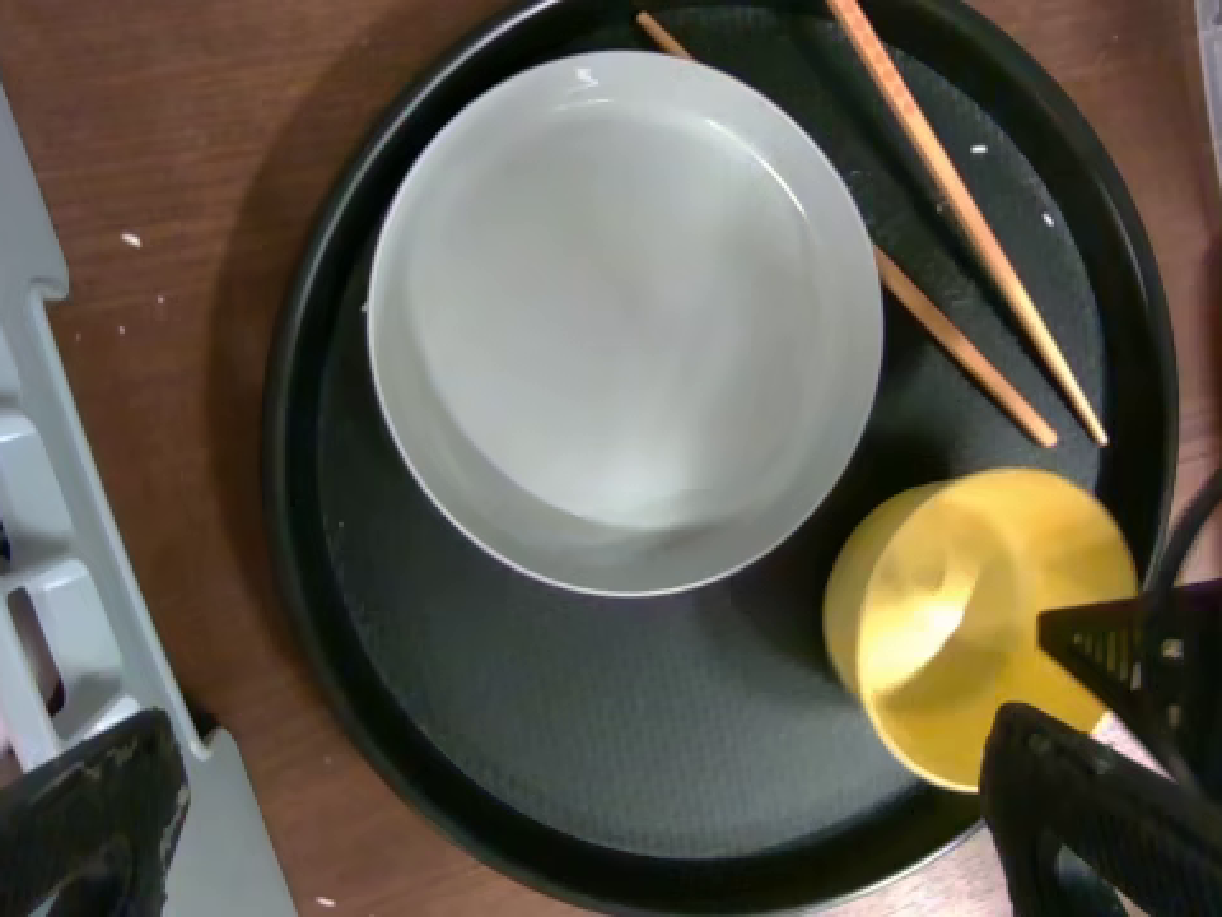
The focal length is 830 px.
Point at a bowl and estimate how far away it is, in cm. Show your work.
Pixel: (625, 294)
Endpoints: (438, 138), (811, 510)
Span in pixels = √((811 - 438)² + (510 - 138)²) = 527 px
Actual span ≈ 18.4 cm
Distance = focal length · actual span / span in pixels = 830 · 18.4 / 527 = 29.0 cm
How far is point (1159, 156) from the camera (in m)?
0.361
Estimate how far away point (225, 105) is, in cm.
27.2
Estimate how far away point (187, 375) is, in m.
0.275
